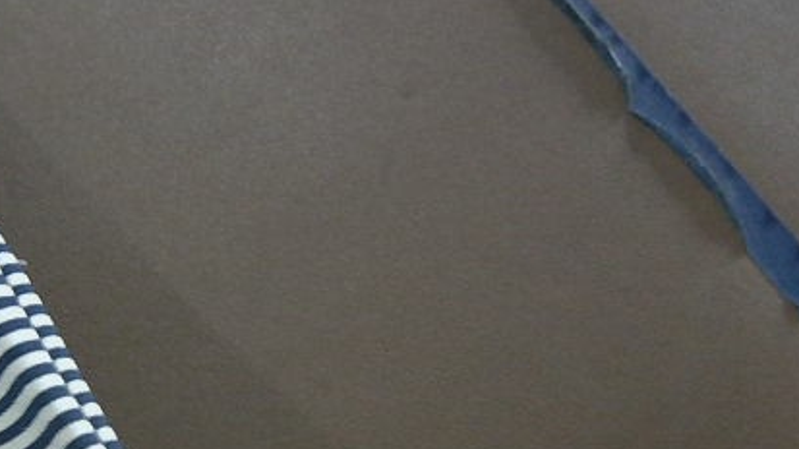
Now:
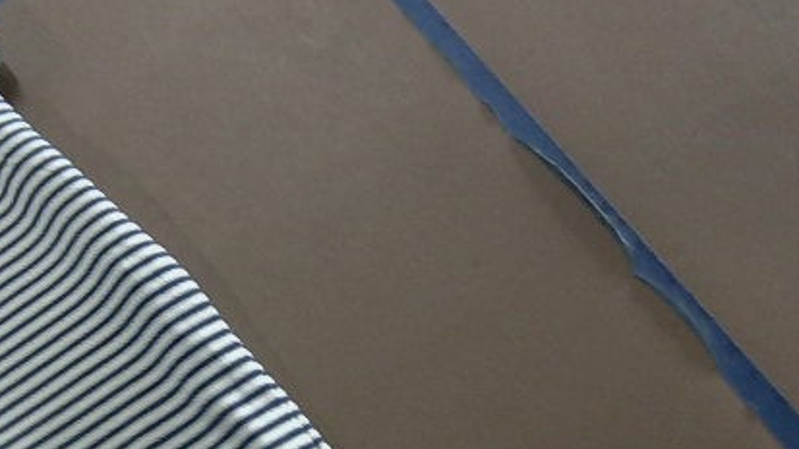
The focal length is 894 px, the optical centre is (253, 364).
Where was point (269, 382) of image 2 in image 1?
moved
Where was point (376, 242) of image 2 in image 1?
[269, 59]
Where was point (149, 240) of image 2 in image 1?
moved
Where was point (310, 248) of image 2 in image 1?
[177, 65]
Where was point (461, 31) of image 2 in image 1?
out of view
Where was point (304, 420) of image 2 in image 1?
moved
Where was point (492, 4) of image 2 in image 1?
out of view
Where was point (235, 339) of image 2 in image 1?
moved
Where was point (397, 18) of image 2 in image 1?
out of view
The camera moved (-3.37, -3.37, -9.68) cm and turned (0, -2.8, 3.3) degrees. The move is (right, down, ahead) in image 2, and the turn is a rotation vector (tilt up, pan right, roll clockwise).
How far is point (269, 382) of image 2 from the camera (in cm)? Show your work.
Match in image 1: it moved, so can't triangulate
Depth ≈ 31.5 cm
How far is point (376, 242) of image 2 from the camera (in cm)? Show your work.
Match in image 1: (269, 59)
Lens distortion: small
Without the rotation = (269, 59) rotated by (0, 2.8, -3.3) degrees = (295, 57)
Disparity in y = 57 − 242 = -185 px
Pixels from centre = 57 − 364 = -307 px
Depth = (focal length × move down − pixels from centre × move ahead) ÷ disparity = (894 × (-3.37) − (-307) × (-9.68)) ÷ (-185) = (-3012.78 − 2971.76) ÷ (-185) = -5984.54 ÷ (-185) = 32.3 cm
